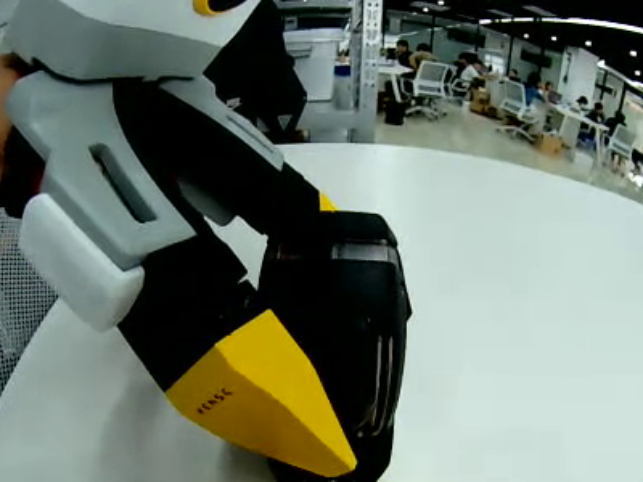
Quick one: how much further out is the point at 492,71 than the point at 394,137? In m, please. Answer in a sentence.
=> The point at 492,71 is farther by 1.27 m.
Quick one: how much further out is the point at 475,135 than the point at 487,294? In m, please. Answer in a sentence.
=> The point at 475,135 is farther by 3.35 m.
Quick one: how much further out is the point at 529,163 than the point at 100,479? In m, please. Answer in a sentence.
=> The point at 529,163 is farther by 2.85 m.
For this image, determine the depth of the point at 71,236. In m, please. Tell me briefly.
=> About 0.05 m.
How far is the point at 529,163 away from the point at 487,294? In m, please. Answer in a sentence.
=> That's roughly 3.49 m.
